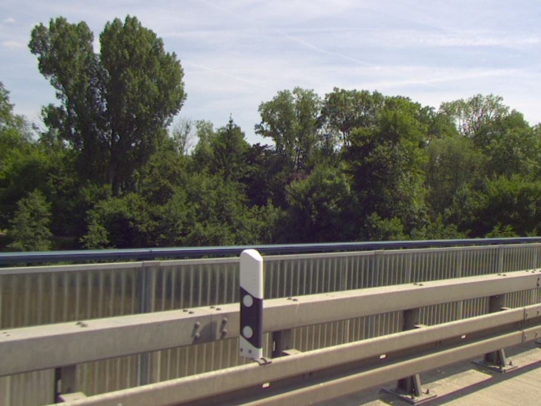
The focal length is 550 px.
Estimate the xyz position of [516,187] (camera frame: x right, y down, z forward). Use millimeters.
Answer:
(24638, -1469, 55276)

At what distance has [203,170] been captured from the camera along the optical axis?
7078 cm

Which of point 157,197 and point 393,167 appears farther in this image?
point 157,197

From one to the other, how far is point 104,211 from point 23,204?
13.9m

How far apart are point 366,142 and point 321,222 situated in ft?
34.0

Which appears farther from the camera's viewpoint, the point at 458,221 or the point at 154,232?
the point at 154,232

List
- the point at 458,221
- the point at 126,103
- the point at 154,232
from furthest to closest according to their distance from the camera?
the point at 126,103 > the point at 154,232 > the point at 458,221

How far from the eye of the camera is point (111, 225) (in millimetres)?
69217

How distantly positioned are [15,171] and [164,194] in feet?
72.4

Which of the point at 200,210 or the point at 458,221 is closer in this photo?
the point at 458,221

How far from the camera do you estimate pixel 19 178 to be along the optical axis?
7475cm

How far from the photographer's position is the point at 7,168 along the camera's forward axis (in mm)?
75028

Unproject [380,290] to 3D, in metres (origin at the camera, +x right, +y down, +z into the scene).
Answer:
(1.03, 0.79, 5.14)

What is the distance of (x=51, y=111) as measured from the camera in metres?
80.2

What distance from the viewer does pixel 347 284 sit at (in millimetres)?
5050

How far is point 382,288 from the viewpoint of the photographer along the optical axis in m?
5.32

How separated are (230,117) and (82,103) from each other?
20578 millimetres

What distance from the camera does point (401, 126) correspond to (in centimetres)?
6231

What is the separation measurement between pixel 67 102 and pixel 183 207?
81.0 ft

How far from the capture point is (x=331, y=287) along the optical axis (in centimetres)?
492

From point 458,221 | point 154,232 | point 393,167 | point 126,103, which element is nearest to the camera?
point 458,221

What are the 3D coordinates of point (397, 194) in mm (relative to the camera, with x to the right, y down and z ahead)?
(13546, -793, 58955)

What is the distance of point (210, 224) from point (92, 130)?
88.9 ft
